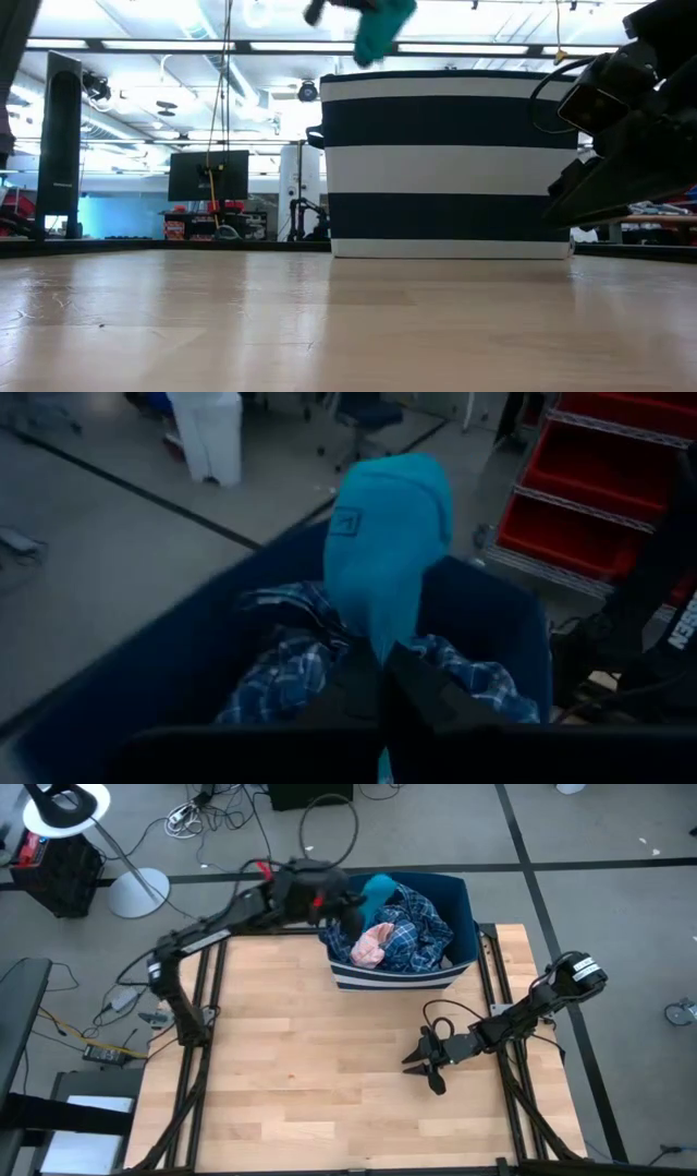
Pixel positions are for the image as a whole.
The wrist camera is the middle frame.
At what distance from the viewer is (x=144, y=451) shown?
2.616 metres

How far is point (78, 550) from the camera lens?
1806mm

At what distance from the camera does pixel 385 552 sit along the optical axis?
106mm

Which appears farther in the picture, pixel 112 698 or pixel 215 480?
pixel 215 480

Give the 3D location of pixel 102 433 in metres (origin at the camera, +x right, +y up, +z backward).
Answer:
(-1.972, 1.254, -2.759)

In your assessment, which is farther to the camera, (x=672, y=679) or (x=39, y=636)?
(x=39, y=636)

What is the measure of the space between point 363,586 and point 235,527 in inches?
82.08

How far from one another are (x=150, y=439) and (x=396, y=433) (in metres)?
2.112

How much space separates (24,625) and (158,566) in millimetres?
568

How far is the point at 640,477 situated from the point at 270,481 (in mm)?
2057

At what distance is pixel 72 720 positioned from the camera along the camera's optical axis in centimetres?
24.1

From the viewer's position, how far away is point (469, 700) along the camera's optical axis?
0.066 meters

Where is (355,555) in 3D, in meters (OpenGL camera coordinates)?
(0.001, 0.011, -0.107)

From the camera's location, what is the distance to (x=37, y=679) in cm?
129.7

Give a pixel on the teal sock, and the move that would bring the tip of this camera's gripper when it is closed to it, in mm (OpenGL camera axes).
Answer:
(388,555), offset (1, 30, 4)

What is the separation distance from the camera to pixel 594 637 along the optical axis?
0.480m

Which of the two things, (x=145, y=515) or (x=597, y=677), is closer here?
(x=597, y=677)

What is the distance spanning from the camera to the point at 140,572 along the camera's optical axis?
1.733 metres
